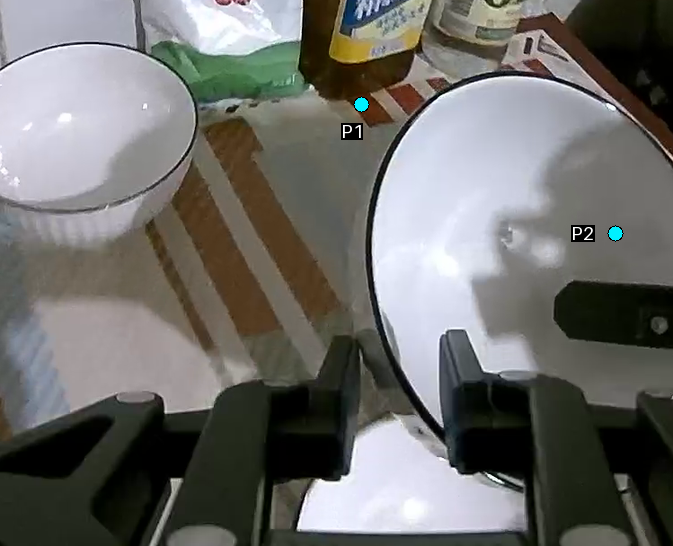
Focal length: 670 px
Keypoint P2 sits 19.8 centimetres from the camera.
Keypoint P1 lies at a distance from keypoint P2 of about 25.7 centimetres.
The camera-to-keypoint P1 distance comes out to 42.4 centimetres.
